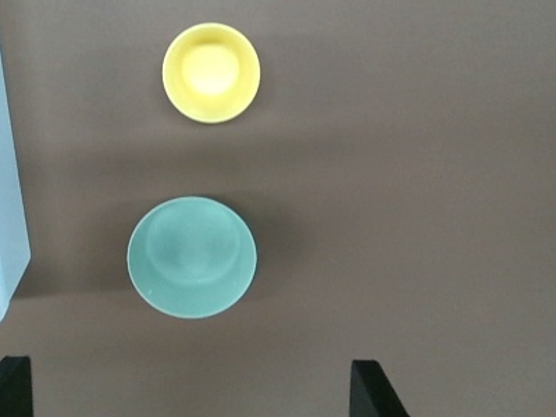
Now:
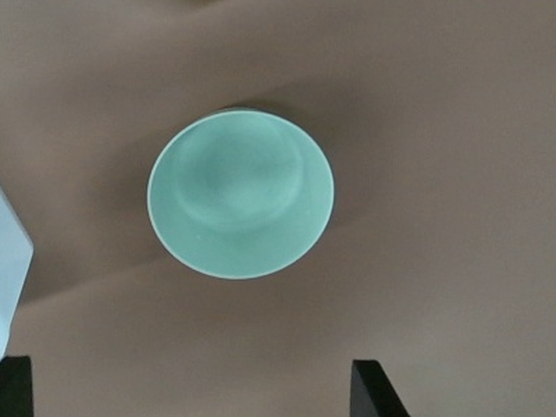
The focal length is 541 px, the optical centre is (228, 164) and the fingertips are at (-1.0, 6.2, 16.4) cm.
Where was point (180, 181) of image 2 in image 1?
[152, 237]
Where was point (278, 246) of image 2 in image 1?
[208, 300]
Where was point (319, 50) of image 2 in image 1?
[268, 175]
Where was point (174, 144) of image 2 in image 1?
[156, 211]
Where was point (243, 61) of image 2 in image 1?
[218, 169]
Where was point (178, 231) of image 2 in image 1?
[142, 272]
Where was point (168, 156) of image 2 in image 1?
[150, 218]
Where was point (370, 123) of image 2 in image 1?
[291, 232]
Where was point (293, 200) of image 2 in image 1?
[226, 271]
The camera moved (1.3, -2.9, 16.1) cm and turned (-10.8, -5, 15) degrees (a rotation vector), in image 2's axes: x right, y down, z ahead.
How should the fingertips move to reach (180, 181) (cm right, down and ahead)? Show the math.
Same point in image 1: (152, 237)
Lens distortion: small
With the camera's turn undone = (152, 237) rotated by (10.8, 5, -15) degrees = (208, 146)
Disparity in y = 146 - 181 = -35 px
Pixels from centre = 146 - 164 = -18 px
Depth = (focal length * move down - pixels from centre * move ahead) / disparity = (541 * (-2.9) - (-18) * 16.1) / (-35) = (-1568.9 - (-289.8)) / (-35) = -1279.1 / (-35) = 36.5 cm
Right of the camera = (x - centre x) * depth / focal length = (180 - 228) * 36.5 / 541 = -3.2 cm
Down from the camera = (y - centre y) * depth / focal length = (181 - 164) * 36.5 / 541 = 1.1 cm
Offset = (right, down, depth) - fingertips = (-3.2, 1.1, 36.5) - (-1.0, 6.2, 16.4) = (-2.2, -5.1, 20.1) cm
Is that point where the fingertips would close? no
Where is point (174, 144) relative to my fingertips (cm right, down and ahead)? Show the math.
Same point in image 1: (156, 211)
Lens distortion: small
With the camera's turn undone = (156, 211) rotated by (10.8, 5, -15) degrees = (204, 121)
Disparity in x = 204 - 174 = 30 px
Pixels from centre = 204 - 228 = -24 px
Depth = (focal length * move right - pixels from centre * move ahead) / disparity = (541 * 1.3 - (-24) * 16.1) / 30 = (703.3 - (-386.4)) / 30 = 1089.7 / 30 = 36.3 cm
Right of the camera = (x - centre x) * depth / focal length = (174 - 228) * 36.3 / 541 = -3.6 cm
Down from the camera = (y - centre y) * depth / focal length = (144 - 164) * 36.3 / 541 = -1.3 cm
Offset = (right, down, depth) - fingertips = (-3.6, -1.3, 36.3) - (-1.0, 6.2, 16.4) = (-2.6, -7.5, 19.9) cm
Is that point where the fingertips would close? no
